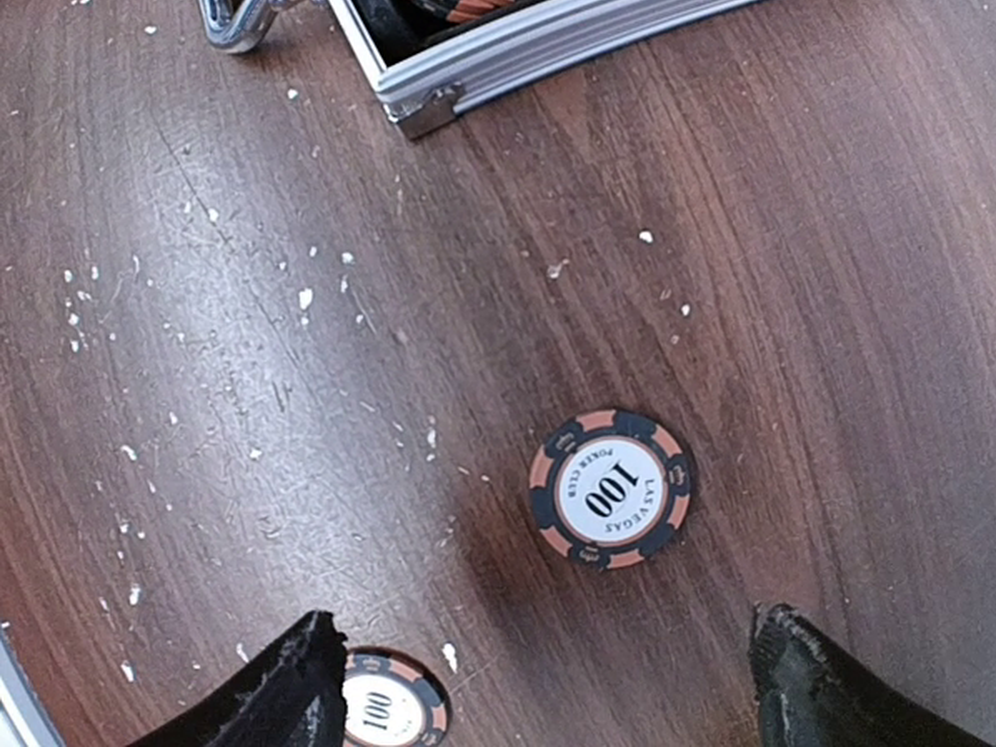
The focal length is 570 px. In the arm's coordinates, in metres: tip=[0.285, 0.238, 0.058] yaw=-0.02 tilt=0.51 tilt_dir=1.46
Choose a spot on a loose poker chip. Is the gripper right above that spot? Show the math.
Loose poker chip: pixel (612, 487)
Spot straight below the gripper: (540, 570)
Gap right in the picture ≈ 0.018 m
Gap up in the picture ≈ 0.023 m
Picture right, in the arm's axes = (cos(yaw), sin(yaw)) = (cos(-0.02), sin(-0.02)) = (1.000, -0.020)
Picture up, in the arm's axes = (-sin(yaw), cos(yaw)) = (0.020, 1.000)
Move = gap right · picture right + gap up · picture up = 0.018 · (1.000, -0.020) + 0.023 · (0.020, 1.000) = (0.018, 0.023) m
Goal = tip + move = (0.285, 0.238) + (0.018, 0.023) = (0.303, 0.261) m
Length of the move = √(0.018² + 0.023²) = 0.029 m
Lined up (within 0.02 m)? 0.029 ≥ 0.02, so no
